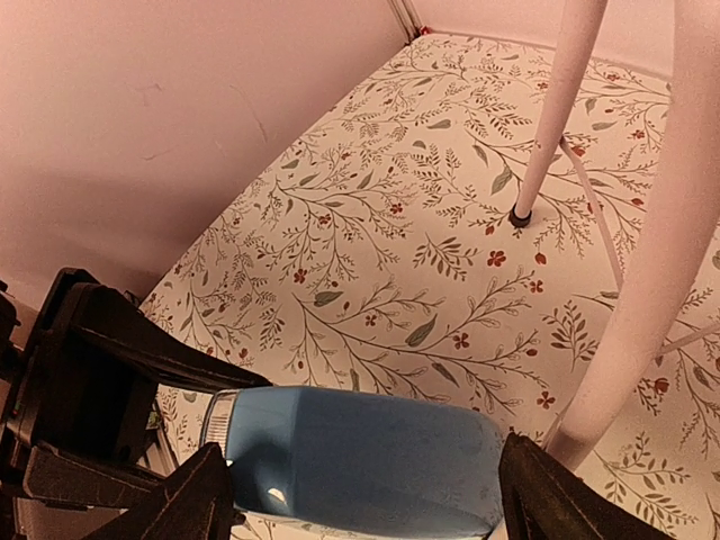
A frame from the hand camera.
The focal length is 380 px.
Sideways adjustment for the tripod leg @ (x=578, y=30) in m? Just the number. Count right as positive. -> 0.072
What's the approach-axis offset to the tripod leg @ (x=578, y=30) from the fingertips in m? Just the number. -> 0.059
